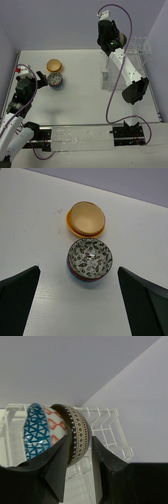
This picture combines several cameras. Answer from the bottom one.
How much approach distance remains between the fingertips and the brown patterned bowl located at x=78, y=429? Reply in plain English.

In the gripper's forward direction, the gap from the tips to the brown patterned bowl located at x=78, y=429 measures 5 centimetres.

